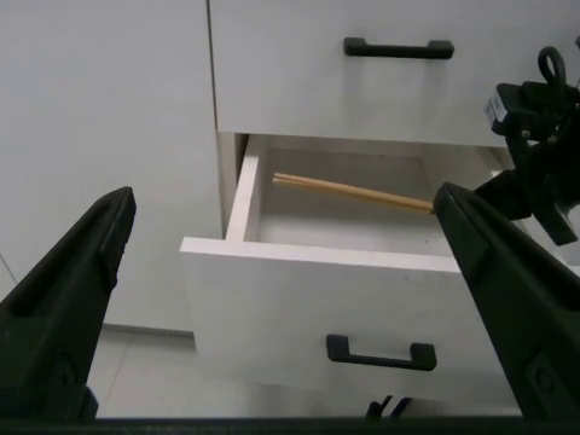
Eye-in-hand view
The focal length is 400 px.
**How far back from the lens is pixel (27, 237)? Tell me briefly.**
0.581 m, roughly.

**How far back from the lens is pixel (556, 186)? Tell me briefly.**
0.333 m, roughly.

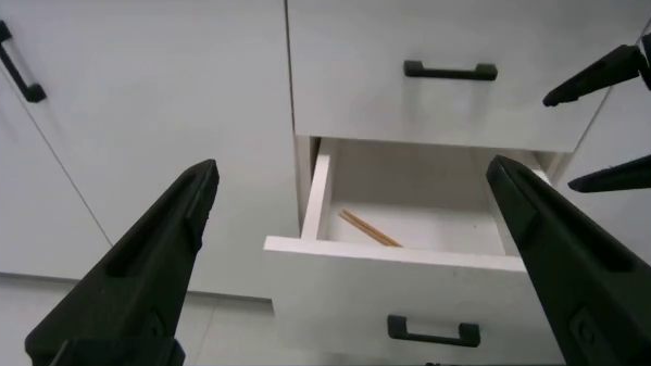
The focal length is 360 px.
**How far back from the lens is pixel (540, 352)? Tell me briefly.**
0.421 m, roughly.

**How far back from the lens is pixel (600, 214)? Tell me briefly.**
0.526 m, roughly.

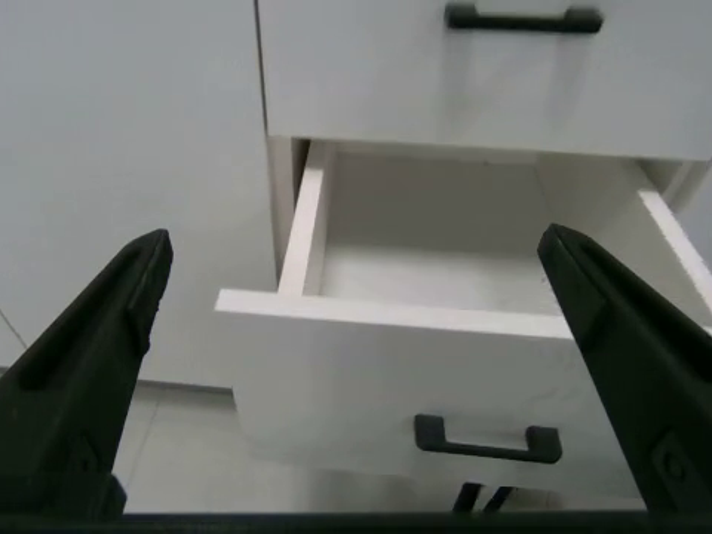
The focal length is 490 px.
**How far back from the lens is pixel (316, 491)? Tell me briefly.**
0.693 m, roughly.

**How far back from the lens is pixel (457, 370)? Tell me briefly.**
0.317 m, roughly.

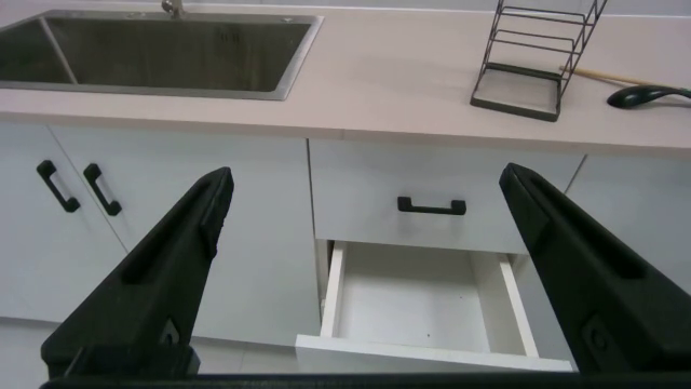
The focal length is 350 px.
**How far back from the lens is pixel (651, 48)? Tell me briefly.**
0.721 m, roughly.

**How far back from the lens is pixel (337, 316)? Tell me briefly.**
0.608 m, roughly.

